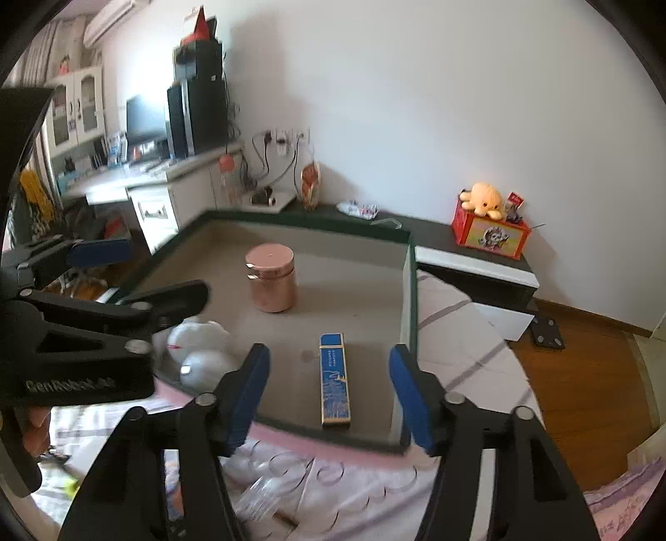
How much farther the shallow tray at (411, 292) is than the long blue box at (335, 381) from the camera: 1.4 in.
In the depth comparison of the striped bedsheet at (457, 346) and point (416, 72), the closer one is the striped bedsheet at (457, 346).
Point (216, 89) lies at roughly 32.8 in from the camera.
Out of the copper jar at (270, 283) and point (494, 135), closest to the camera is the copper jar at (270, 283).
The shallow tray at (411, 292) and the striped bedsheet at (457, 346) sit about 2.9 in from each other.
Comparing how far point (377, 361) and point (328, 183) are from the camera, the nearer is point (377, 361).
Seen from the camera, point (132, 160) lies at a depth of 48.6 in.
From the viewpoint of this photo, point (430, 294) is 10.7 in away.
